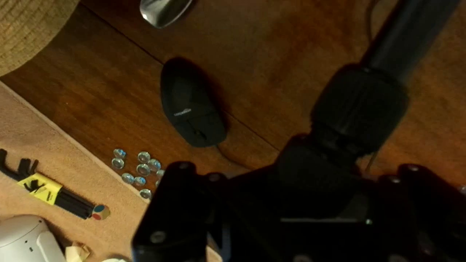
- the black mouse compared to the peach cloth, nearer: The black mouse
